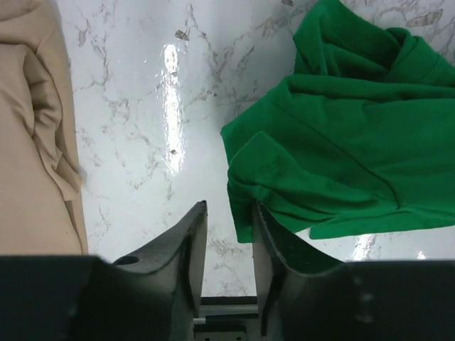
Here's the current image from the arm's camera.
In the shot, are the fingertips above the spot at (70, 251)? yes
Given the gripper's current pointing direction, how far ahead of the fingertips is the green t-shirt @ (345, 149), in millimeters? 34
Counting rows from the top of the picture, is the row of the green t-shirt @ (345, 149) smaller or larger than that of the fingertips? smaller
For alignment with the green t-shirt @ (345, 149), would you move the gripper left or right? right
